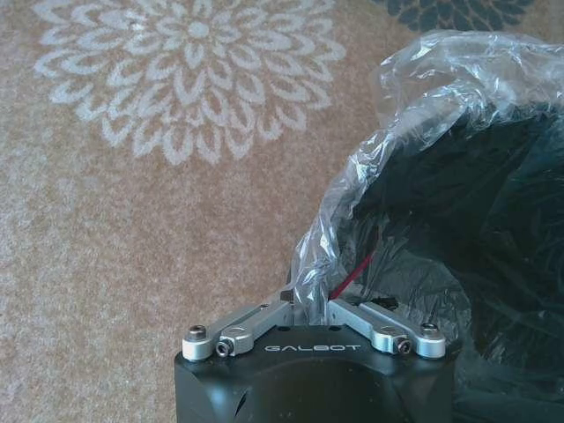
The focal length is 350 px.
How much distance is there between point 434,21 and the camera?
58.6cm

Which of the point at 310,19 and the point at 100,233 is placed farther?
the point at 310,19

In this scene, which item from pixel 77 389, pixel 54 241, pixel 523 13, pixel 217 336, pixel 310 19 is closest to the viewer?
pixel 217 336

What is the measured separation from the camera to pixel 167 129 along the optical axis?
0.469m

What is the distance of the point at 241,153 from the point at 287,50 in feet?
0.619

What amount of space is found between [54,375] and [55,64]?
15.70 inches

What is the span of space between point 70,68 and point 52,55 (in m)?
0.031

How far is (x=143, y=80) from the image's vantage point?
48.3 cm

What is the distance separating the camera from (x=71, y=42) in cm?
48.3

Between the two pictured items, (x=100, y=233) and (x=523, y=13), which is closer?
(x=100, y=233)

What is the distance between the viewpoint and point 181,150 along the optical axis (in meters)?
0.464

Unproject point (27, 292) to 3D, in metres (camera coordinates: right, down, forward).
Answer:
(-0.291, 0.087, 0.393)

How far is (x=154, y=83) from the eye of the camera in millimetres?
485

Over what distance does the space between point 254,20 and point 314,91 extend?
0.493 feet

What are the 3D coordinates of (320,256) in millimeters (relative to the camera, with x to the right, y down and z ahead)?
(19, 20, 178)

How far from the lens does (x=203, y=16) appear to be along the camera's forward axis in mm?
526

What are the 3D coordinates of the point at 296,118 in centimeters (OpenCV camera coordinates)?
(2.0, -14.1, 50.1)

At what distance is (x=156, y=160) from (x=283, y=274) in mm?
223

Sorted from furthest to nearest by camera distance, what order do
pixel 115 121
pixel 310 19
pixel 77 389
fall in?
pixel 310 19 → pixel 115 121 → pixel 77 389

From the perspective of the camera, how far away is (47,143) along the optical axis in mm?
441

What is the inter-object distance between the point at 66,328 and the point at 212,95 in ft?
1.140

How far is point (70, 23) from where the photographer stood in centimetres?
49.1

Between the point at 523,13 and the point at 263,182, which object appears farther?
the point at 523,13
